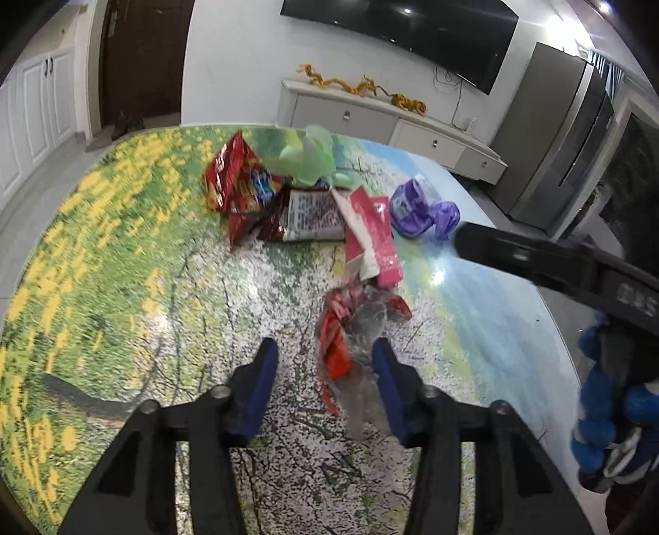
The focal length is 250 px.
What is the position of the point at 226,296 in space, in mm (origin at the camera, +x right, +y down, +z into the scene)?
(-62, 12, 148)

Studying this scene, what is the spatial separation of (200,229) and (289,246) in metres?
0.072

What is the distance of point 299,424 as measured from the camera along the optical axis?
0.112 metres

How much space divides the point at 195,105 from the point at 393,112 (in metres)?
1.147

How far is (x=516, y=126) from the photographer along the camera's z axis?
1379 millimetres

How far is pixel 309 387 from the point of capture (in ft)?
0.413

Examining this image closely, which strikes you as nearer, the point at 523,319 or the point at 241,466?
the point at 241,466

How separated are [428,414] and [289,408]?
7.5cm

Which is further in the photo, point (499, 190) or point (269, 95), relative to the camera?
point (499, 190)

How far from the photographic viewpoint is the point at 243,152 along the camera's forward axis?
0.161 m

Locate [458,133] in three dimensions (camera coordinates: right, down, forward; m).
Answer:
(0.929, -1.005, 1.385)

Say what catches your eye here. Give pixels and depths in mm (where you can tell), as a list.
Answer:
- red snack bag (230, 173): 161 mm
- crumpled red-and-clear wrapper (354, 329)
- desk (123, 255): 143 mm
- pale green bag (309, 154): 181 mm
- white label (313, 216): 177 mm

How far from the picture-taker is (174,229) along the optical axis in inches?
6.71

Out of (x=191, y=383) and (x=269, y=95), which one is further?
(x=269, y=95)

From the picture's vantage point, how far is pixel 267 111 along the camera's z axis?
1257 mm

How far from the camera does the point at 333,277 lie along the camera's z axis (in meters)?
0.178

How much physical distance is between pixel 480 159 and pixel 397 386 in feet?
6.679

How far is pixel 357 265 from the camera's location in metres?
0.155
